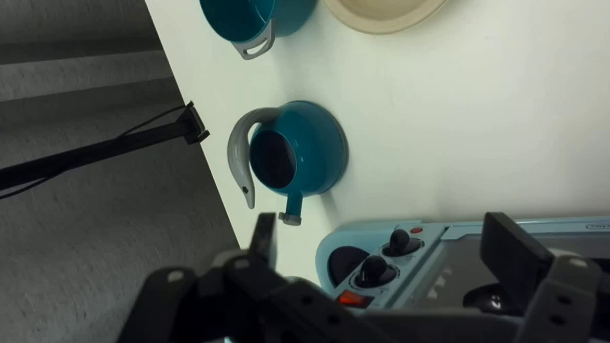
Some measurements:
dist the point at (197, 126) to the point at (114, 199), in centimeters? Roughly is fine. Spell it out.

thirty-one centimetres

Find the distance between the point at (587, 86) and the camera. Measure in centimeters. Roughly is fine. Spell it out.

thirty-one centimetres

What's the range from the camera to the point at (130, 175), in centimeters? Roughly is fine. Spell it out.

eighty-three centimetres

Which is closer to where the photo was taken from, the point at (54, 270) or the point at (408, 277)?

the point at (408, 277)

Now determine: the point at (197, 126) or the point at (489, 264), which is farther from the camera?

the point at (197, 126)

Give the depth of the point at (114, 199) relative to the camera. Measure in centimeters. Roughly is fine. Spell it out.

seventy-nine centimetres

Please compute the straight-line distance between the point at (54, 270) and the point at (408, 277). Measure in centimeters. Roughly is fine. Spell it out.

sixty-one centimetres

